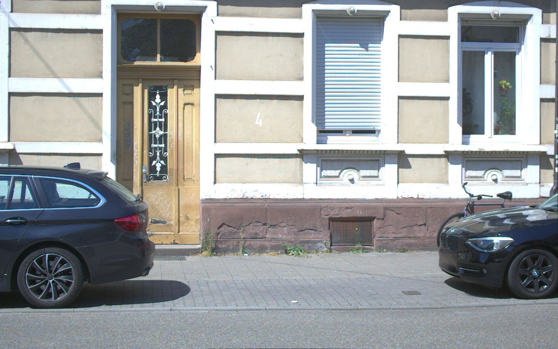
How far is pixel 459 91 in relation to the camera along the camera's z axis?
624 inches

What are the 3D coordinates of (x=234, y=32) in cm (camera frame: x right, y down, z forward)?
(-66, -212, 1538)

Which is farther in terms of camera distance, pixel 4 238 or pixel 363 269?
pixel 363 269

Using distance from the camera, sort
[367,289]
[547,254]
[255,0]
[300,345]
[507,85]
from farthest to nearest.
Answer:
1. [507,85]
2. [255,0]
3. [367,289]
4. [547,254]
5. [300,345]

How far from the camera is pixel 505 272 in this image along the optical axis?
436 inches

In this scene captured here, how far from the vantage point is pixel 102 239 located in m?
10.5

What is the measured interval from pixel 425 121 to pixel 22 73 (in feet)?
20.6

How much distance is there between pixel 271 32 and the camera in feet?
50.7

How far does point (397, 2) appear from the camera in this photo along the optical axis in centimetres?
1570

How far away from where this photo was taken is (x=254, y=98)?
1547cm

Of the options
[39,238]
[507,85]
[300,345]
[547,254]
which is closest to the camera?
[300,345]

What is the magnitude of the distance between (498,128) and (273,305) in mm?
6773

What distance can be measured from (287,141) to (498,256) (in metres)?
5.13

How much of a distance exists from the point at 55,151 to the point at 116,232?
4.99 meters

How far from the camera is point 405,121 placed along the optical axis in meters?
15.7

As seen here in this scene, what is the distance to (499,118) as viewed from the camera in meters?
16.2

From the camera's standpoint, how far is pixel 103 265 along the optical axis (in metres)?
10.4

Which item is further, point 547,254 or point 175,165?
point 175,165

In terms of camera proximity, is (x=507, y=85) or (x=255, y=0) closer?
(x=255, y=0)

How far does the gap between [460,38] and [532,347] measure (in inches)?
334

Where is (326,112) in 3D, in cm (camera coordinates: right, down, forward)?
(79, -93, 1582)

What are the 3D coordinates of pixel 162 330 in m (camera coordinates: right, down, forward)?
(-1.05, 1.44, 9.06)

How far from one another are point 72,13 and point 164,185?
2.96 m
